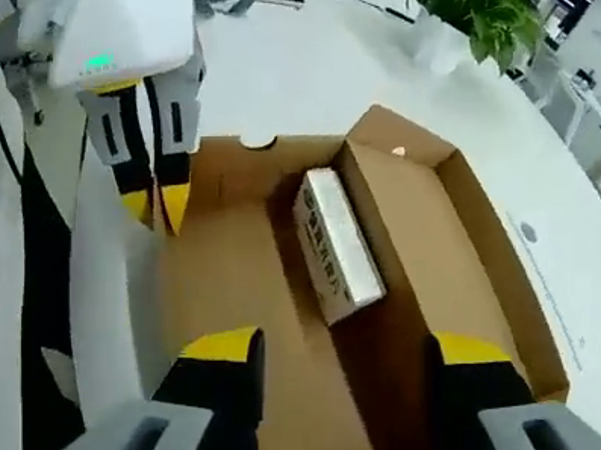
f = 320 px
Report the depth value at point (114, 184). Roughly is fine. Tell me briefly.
Point (114, 184) sits 27 cm from the camera.
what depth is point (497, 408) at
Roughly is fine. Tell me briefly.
The camera sees point (497, 408) at a depth of 6 cm.
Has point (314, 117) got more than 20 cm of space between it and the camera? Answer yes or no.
Yes
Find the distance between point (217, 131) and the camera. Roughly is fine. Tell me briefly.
The z-distance from the camera to point (217, 131) is 35 cm.
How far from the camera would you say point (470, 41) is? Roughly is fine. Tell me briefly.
The depth at point (470, 41) is 50 cm.
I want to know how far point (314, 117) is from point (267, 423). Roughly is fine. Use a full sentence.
The real-world distance between point (314, 117) and point (267, 423) is approximately 36 cm.
